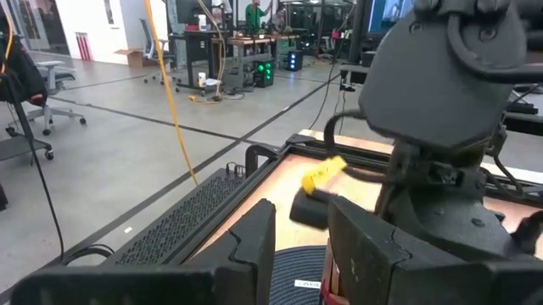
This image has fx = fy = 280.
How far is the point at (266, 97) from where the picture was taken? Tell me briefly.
It's 4.29 m away.

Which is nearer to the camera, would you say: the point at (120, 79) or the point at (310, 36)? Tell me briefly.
The point at (120, 79).

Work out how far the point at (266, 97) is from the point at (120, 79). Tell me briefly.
Roughly 2.74 m in a straight line.

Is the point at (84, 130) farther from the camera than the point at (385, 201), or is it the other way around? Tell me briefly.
The point at (84, 130) is the more distant one.

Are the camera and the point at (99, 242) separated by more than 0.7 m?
yes

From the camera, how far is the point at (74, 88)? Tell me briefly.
I'd estimate 4.26 m.

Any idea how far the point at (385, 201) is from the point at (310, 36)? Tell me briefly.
It comes to 6.02 m.

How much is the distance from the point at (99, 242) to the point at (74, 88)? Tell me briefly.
roughly 3.86 m

